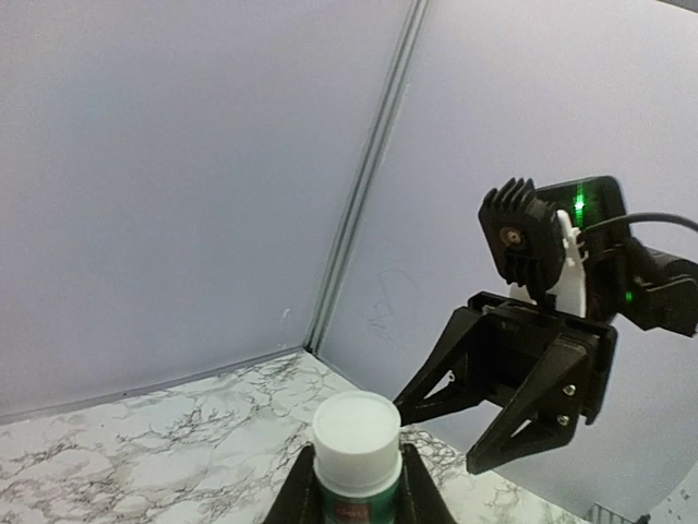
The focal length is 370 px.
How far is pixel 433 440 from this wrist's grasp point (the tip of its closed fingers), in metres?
0.613

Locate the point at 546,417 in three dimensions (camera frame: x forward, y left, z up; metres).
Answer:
(0.172, -0.105, -0.081)

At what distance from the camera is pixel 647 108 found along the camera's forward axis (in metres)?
0.447

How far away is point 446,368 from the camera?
197mm

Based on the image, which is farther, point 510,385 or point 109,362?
point 109,362

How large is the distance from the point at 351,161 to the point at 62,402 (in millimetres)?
692

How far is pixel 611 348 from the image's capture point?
0.533ft

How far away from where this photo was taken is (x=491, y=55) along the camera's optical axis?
0.604 m

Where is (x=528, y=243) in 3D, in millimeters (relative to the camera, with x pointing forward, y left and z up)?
(165, -84, 12)

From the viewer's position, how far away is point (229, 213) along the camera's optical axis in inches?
22.13

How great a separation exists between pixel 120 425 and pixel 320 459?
0.523 meters

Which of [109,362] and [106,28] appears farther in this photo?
[109,362]

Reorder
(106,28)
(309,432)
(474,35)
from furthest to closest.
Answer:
(474,35), (309,432), (106,28)

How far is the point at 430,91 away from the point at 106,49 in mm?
592

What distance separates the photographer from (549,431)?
0.169m

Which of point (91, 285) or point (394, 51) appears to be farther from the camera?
point (394, 51)

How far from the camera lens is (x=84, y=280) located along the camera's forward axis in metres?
0.402

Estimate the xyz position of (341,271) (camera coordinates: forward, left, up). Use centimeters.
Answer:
(82.6, 3.1, -0.4)

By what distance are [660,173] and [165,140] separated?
0.754 metres

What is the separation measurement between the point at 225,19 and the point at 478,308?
485 millimetres

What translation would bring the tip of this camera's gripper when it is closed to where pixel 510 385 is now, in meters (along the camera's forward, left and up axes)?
(0.118, -0.097, -0.020)

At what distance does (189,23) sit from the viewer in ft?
1.223

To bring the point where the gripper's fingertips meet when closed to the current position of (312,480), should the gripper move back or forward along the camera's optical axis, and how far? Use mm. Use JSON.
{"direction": "back", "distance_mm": 18}

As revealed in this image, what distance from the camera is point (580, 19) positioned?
48.9cm

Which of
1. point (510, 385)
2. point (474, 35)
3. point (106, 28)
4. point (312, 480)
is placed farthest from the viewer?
point (474, 35)

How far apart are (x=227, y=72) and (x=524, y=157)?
50.7cm

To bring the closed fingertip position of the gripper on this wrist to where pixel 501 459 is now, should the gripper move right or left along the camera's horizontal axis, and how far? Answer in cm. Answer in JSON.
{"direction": "right", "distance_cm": 6.9}
